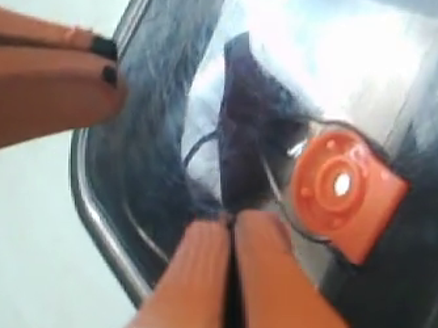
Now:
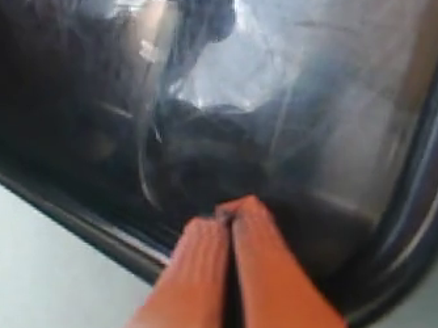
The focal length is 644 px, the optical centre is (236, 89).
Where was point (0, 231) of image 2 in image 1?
out of view
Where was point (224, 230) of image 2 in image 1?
on the gripper
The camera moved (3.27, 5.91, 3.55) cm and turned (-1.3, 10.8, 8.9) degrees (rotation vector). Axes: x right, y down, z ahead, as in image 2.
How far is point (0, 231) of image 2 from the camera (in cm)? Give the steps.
Match in image 1: out of view, so can't triangulate
Depth ≈ 27.0 cm
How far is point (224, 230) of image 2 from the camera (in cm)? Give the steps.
Match in image 1: it moves with the camera, so can't triangulate
Depth ≈ 10.7 cm
